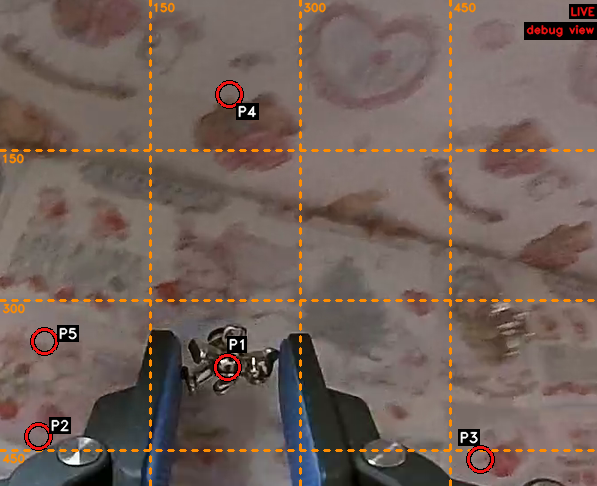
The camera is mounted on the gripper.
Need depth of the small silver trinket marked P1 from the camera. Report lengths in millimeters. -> Approx. 128 millimetres
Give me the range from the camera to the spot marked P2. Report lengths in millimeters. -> Approx. 105 millimetres
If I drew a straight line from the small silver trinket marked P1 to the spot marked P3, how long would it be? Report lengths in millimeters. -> Approx. 80 millimetres
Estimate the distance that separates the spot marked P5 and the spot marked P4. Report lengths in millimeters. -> Approx. 80 millimetres
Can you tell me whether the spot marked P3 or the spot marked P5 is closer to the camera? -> The spot marked P5
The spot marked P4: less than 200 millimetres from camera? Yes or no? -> Yes
